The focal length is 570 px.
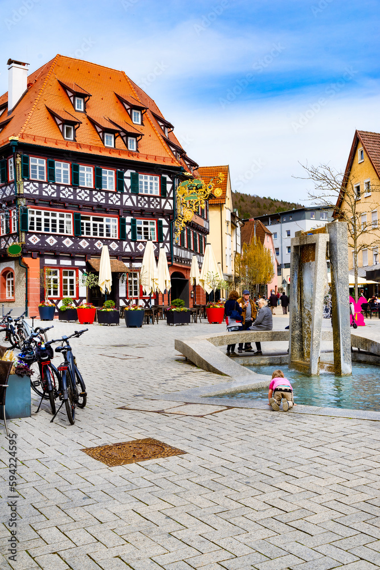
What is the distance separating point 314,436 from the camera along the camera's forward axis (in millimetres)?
5633

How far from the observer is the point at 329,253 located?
1098 cm

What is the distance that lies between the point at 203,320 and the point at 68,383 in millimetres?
25014

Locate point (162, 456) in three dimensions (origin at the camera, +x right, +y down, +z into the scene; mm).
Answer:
(-243, 1528, 5059)

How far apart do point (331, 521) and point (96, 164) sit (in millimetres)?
34397

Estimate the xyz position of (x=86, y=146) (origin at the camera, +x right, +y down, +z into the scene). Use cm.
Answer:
(-645, -868, 3559)

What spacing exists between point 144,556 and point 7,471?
6.56 ft

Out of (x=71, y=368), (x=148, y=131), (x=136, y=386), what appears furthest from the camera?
(x=148, y=131)

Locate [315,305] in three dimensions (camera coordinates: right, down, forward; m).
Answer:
(2.34, 0.39, 10.61)

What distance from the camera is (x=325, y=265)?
10.6m

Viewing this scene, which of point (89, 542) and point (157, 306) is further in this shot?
point (157, 306)

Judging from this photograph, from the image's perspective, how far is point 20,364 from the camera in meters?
6.72

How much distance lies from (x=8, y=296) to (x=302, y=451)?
31.4 meters

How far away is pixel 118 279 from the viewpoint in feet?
119

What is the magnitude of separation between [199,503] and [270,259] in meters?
62.2

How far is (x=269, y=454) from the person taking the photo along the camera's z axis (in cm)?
505

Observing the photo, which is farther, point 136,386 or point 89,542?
point 136,386

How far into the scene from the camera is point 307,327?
11492 mm

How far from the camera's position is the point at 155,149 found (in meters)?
39.2

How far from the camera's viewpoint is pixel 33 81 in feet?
131

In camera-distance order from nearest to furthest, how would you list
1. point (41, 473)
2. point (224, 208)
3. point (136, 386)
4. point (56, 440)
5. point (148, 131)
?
point (41, 473), point (56, 440), point (136, 386), point (148, 131), point (224, 208)

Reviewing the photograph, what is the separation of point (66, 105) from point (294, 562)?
1479 inches

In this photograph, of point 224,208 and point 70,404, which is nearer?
point 70,404
